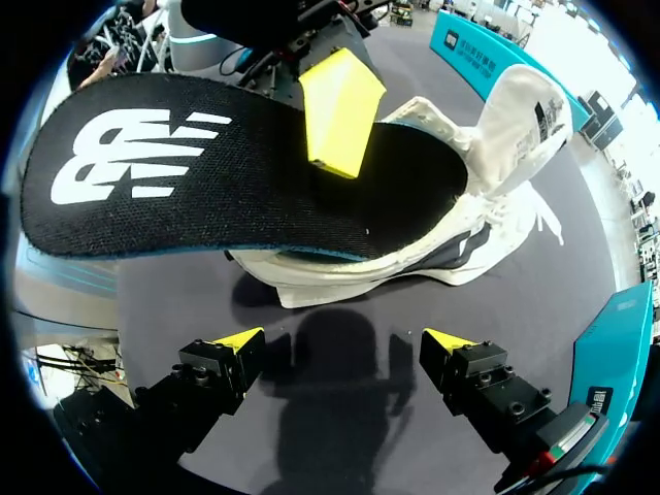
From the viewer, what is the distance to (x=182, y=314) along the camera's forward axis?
0.170 metres

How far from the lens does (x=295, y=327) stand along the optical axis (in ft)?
0.569

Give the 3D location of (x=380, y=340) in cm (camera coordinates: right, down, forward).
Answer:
(3.0, 7.4, 17.2)

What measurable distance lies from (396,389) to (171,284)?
24.7 centimetres

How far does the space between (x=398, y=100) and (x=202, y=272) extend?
34.4cm

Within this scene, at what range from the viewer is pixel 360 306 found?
0.180m

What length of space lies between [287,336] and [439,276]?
14.2 centimetres

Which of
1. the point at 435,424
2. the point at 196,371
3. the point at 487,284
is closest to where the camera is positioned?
the point at 196,371

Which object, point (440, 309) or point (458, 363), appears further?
point (440, 309)

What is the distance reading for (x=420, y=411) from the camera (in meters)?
0.152

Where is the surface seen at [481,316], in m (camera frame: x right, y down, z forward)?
(0.136, 0.062, 0.179)

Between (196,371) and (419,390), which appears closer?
(196,371)

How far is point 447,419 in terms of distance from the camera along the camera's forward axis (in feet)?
0.488

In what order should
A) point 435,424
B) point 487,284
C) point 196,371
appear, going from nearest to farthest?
1. point 196,371
2. point 435,424
3. point 487,284

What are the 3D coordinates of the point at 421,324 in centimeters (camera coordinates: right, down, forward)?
(6.8, 6.3, 17.7)

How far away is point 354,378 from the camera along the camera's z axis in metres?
0.162

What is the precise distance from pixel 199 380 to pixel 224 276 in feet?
0.482

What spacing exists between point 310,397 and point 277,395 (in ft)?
0.097

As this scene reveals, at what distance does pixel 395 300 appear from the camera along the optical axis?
182 millimetres

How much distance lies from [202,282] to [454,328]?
9.68 inches

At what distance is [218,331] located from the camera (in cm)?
16.8

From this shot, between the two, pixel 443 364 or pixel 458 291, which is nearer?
pixel 443 364

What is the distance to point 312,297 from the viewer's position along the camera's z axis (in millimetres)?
169
